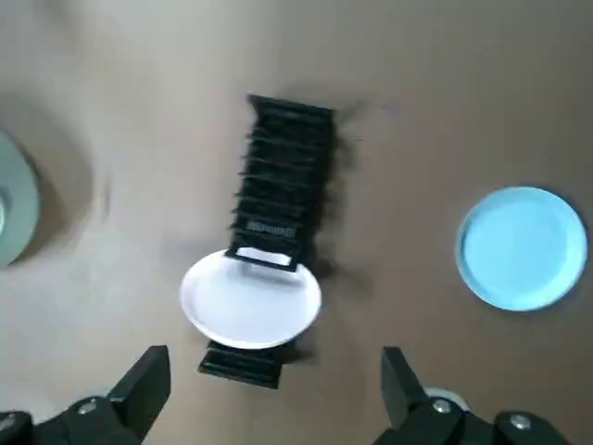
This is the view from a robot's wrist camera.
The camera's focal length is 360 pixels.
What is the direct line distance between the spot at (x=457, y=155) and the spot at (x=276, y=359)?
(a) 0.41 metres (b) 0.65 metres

(a) 0.41 metres

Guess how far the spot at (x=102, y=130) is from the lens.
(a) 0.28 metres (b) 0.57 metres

(b) 0.57 metres

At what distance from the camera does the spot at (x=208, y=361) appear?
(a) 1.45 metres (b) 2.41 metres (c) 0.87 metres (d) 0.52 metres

(d) 0.52 metres

